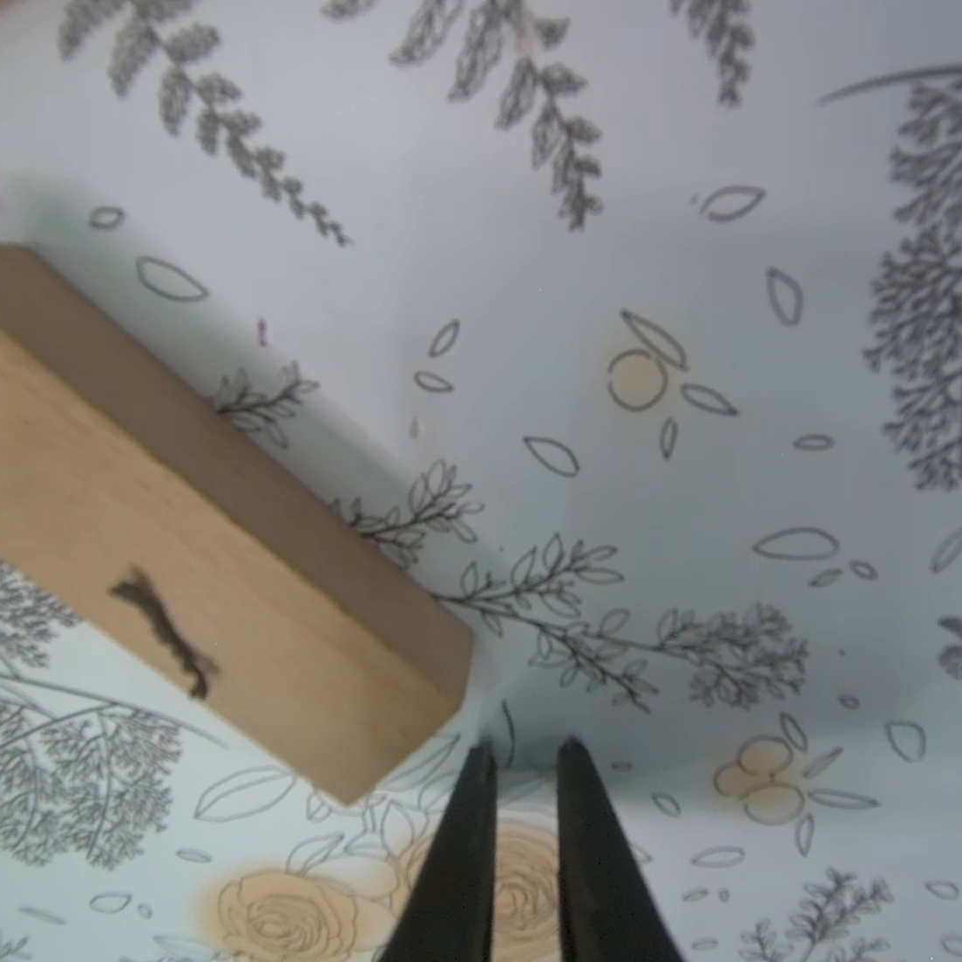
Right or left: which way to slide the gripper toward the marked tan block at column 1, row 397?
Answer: left
